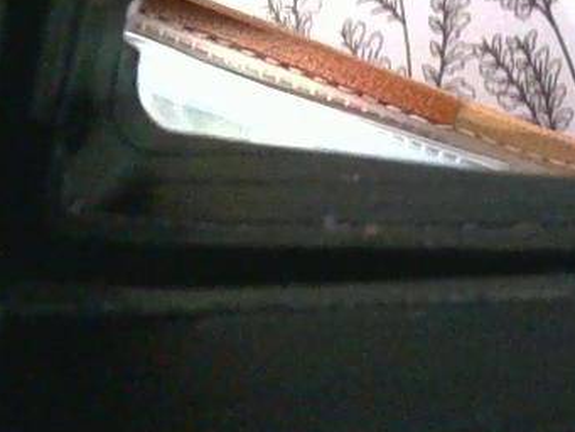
### Give me the depth of the spot at (309, 19). I need it in inches. Answer in JSON.
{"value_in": 4.7}

### How far off is the spot at (309, 19) from the spot at (334, 259)? I need it in inches. Answer in JSON.
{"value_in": 3.4}

### Is the spot at (550, 39) less than 2.9 inches from the camera? Answer in JSON.
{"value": false}

